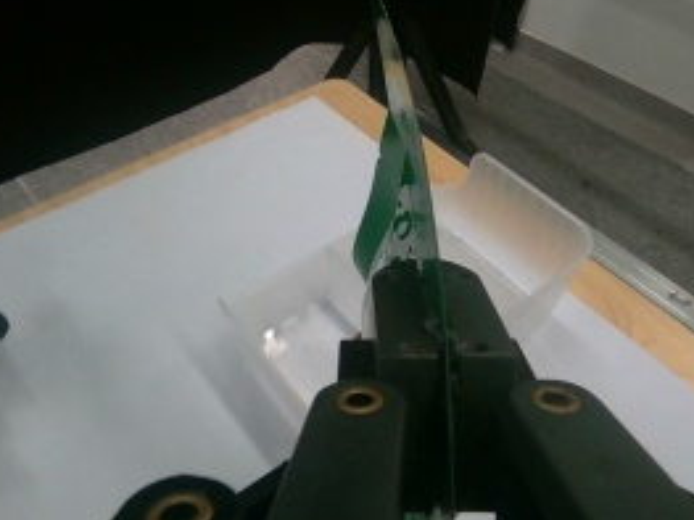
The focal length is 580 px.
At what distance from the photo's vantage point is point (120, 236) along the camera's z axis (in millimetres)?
521

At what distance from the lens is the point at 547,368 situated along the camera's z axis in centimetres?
42.3

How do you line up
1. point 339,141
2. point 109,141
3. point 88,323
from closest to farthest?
point 88,323
point 339,141
point 109,141

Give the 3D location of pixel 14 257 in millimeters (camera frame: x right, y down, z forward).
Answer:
(-288, -2, 508)

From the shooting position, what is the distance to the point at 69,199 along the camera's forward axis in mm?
556

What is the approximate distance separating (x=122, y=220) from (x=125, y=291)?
0.09m

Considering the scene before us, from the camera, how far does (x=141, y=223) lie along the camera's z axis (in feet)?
1.75

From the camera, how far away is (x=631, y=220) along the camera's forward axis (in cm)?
143.6

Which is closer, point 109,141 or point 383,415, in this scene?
point 383,415

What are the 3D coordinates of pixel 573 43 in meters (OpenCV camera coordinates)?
(0.716, -0.682, 1.788)

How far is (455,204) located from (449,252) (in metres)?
0.04

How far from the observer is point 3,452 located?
0.39 m

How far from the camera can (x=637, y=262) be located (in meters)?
1.34

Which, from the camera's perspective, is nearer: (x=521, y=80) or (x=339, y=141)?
(x=339, y=141)

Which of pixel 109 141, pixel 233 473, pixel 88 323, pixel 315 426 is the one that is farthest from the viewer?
pixel 109 141

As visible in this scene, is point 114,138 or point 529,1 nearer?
point 114,138

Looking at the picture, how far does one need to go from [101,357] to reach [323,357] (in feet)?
0.55

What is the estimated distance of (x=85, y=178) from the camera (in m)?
1.51

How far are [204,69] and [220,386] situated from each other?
135.9cm

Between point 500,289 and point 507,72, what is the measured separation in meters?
1.64

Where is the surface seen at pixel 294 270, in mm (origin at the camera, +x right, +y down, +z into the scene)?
(-38, 8, 426)

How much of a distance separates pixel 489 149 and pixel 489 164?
1246 mm

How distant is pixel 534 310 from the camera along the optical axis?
0.40 m
